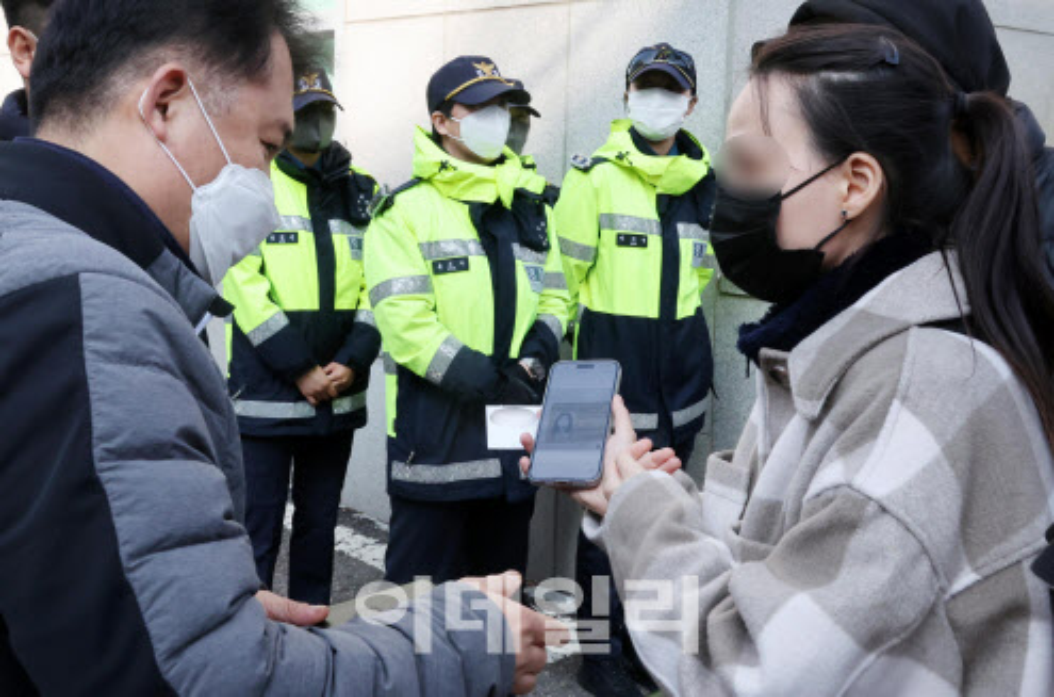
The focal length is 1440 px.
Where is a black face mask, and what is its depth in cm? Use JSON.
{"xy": [763, 248], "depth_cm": 137.3}
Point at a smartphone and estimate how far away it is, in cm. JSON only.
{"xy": [575, 423], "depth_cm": 153.5}
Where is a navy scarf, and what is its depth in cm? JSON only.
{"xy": [831, 295], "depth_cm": 129.0}
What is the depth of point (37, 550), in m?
1.012
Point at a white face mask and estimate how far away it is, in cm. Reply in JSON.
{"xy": [224, 209], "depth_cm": 137.9}
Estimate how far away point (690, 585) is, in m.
1.224
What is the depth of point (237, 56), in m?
1.278
